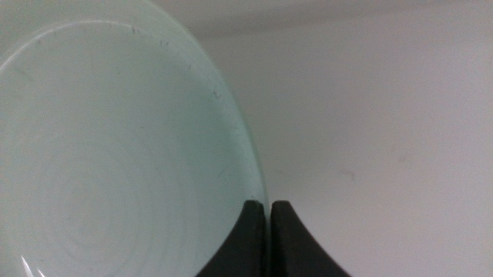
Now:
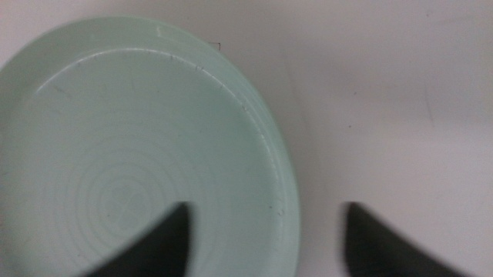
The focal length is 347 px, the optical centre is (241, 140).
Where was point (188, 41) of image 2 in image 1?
out of view
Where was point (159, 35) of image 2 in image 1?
out of view
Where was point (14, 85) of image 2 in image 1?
out of view
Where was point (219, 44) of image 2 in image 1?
out of view
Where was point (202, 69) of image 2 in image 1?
out of view
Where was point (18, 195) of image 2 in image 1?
out of view
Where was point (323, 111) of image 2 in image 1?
out of view
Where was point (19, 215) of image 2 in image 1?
out of view
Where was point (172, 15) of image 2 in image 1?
out of view
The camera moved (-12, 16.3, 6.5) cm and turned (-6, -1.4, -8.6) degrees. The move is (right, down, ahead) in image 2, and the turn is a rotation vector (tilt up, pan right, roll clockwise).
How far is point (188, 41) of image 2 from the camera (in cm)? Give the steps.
Same point in image 1: out of view, so can't triangulate
Estimated depth ≈ 17.7 cm
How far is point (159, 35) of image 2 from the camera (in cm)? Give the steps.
Same point in image 1: out of view, so can't triangulate
Estimated depth ≈ 18.0 cm
